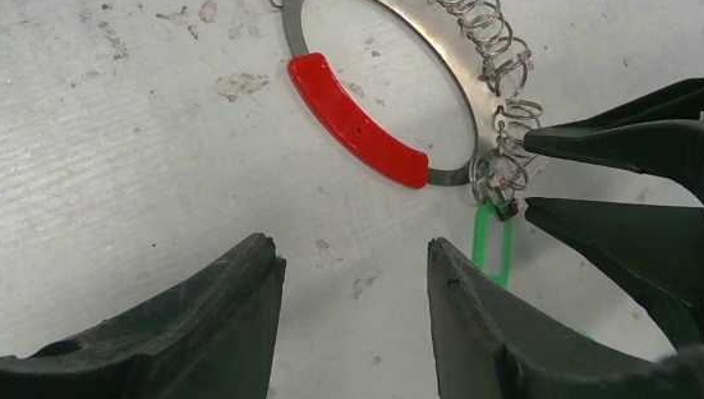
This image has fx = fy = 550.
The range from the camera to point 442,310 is 4.5in.
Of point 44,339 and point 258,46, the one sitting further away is point 258,46.
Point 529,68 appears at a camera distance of 11.5in.
